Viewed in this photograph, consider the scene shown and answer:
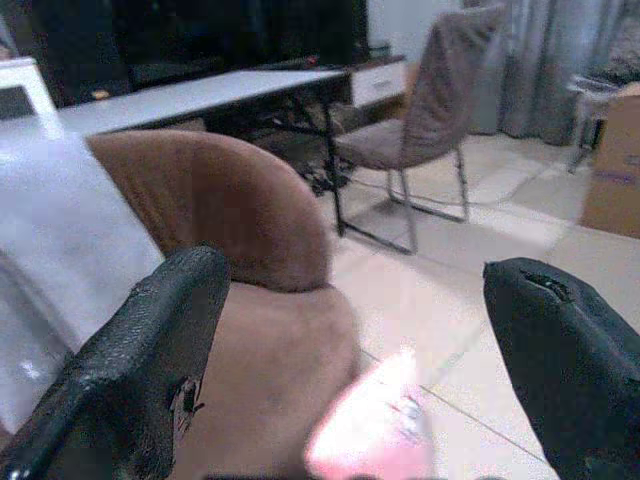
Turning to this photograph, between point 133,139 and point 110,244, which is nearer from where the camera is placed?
point 110,244

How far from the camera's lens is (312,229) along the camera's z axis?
0.86 metres

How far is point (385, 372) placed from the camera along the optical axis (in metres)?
0.72

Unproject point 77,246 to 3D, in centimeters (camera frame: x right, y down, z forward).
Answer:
(-37.5, 1.2, 62.7)

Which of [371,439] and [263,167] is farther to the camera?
[263,167]

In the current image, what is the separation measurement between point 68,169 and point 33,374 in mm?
333

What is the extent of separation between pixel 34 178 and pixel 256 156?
0.42 meters

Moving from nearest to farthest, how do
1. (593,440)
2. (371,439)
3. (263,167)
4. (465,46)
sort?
1. (593,440)
2. (371,439)
3. (263,167)
4. (465,46)

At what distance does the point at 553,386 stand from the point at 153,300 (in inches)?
2.87

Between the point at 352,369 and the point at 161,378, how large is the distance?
71.9cm

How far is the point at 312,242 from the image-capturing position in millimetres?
868

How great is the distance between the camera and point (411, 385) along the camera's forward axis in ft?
2.34

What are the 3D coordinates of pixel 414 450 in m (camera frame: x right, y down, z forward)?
(0.153, 0.349, 0.671)

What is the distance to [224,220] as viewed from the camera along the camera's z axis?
0.92 meters

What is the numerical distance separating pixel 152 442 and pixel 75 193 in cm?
69.9

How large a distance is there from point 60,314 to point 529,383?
69.6cm

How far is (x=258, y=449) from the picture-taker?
602mm

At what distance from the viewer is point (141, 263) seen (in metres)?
0.70

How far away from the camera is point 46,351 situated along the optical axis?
26.31 inches

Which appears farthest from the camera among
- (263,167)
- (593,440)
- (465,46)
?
(465,46)

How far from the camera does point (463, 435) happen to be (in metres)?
0.96

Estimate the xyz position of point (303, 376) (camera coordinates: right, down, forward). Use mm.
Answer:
(-31, 233, 694)

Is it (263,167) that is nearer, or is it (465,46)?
(263,167)
